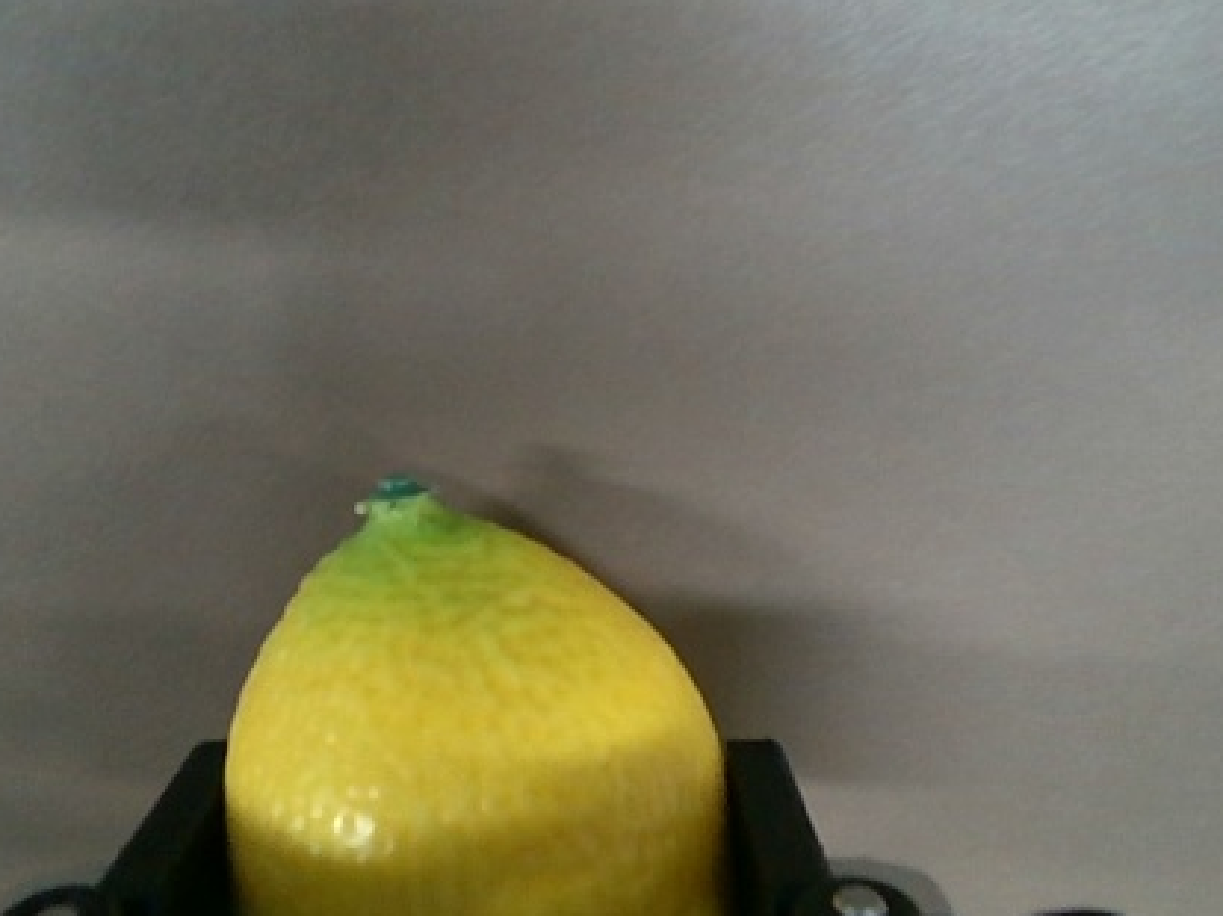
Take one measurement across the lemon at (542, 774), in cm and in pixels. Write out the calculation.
Physical size ~ 5.8 cm
Edge pixels: (225, 774), (722, 774)
Size in pixels = 722 - 225 = 497 px
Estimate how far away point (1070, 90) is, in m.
0.137
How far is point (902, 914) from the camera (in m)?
0.109
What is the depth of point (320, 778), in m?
0.122
